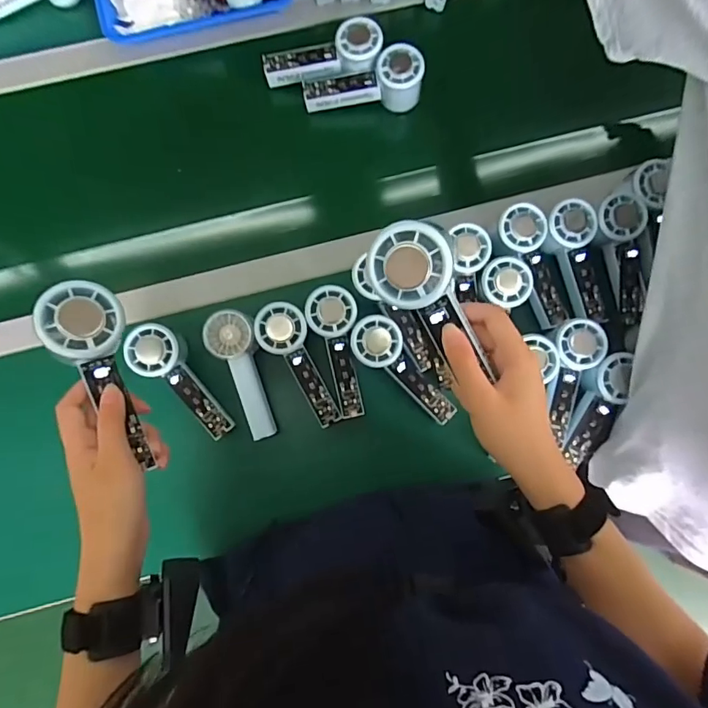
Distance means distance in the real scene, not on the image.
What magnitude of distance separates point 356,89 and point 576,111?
377 mm

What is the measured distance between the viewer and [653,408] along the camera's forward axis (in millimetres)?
483

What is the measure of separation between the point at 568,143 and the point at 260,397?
642 millimetres

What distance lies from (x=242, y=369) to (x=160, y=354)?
9.2 cm

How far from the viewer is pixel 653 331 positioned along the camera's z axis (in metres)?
0.477

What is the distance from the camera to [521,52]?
735mm

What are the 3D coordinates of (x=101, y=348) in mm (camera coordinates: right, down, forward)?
(-188, -4, 361)

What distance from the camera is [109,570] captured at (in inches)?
12.87

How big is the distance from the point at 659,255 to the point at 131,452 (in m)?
0.495

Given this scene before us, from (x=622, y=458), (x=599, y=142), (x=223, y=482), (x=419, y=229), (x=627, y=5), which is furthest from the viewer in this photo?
(x=599, y=142)

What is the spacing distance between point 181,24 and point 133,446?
561mm

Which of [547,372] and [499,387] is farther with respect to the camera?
[547,372]

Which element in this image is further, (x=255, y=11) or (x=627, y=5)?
(x=255, y=11)

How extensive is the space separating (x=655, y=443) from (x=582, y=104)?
544 mm

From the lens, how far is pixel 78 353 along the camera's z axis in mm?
354

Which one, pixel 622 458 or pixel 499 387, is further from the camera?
pixel 622 458

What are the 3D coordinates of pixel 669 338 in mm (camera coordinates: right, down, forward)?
(301, -15, 461)

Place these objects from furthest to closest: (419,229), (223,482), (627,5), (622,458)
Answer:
(223,482) > (622,458) > (627,5) > (419,229)

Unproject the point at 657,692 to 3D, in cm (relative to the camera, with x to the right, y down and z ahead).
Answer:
(12.9, 14.5, 20.6)

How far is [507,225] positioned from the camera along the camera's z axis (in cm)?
55.6

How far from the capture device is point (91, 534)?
0.332 meters

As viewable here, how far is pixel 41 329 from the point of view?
34.2 cm

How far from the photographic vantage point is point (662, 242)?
0.454 meters
